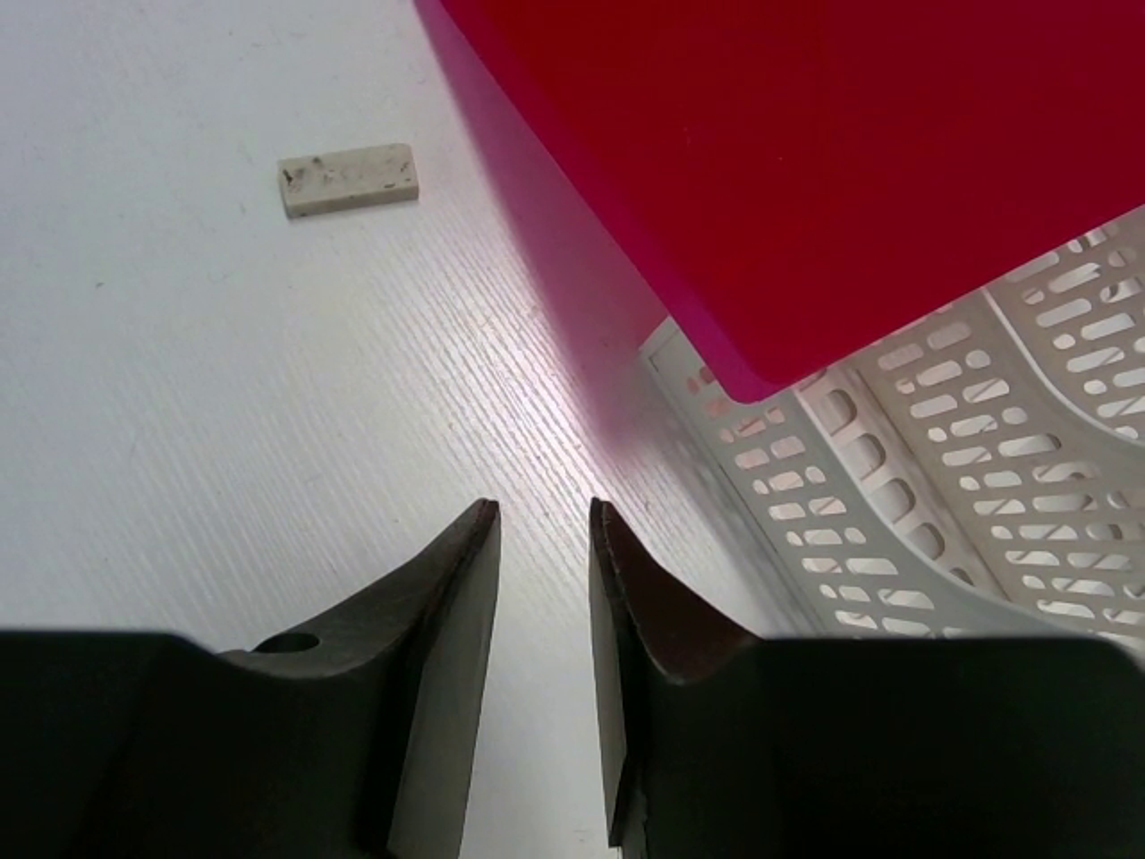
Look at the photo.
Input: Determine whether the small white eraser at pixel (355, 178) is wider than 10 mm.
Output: Yes.
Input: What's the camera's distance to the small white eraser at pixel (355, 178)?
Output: 0.286 m.
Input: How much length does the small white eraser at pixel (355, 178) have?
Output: 0.054 m.
